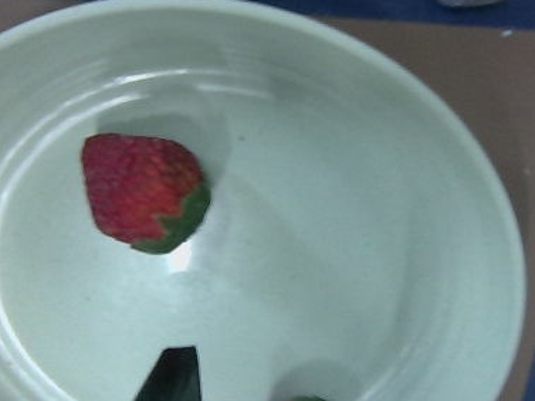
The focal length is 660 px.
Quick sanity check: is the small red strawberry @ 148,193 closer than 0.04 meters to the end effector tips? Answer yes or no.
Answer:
no
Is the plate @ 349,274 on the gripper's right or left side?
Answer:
left
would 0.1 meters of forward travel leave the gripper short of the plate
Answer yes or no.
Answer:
no
